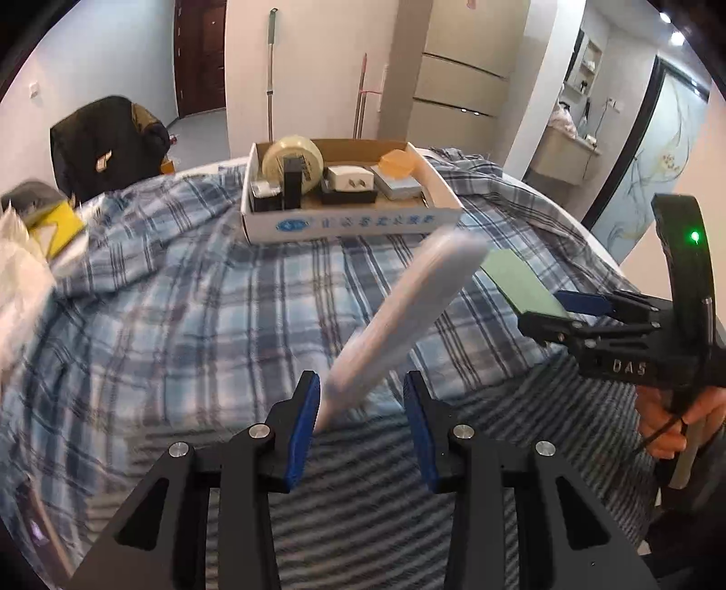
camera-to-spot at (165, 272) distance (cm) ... 22.8
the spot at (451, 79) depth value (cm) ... 94.1
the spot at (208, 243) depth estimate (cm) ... 25.7
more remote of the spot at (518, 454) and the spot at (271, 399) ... spot at (271, 399)
